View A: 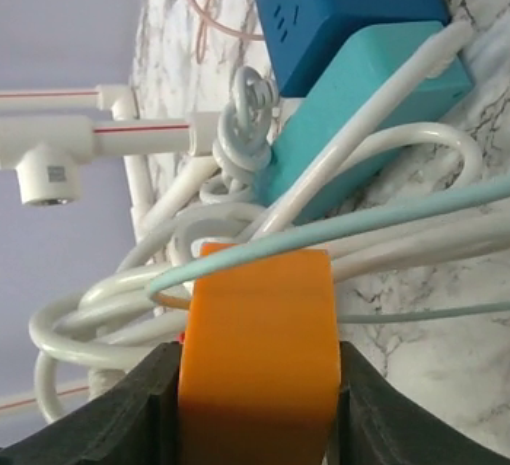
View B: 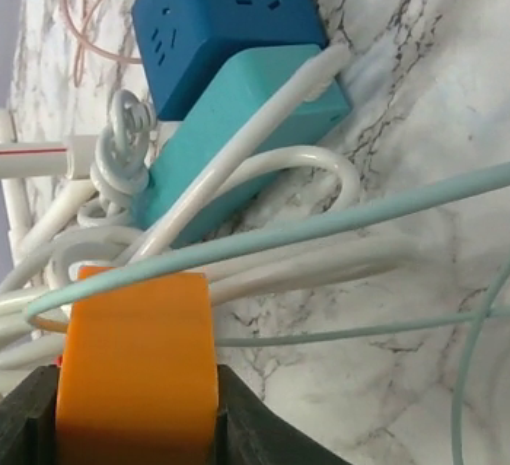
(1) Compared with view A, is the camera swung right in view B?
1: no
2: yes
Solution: 2
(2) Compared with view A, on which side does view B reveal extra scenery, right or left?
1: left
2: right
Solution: 2
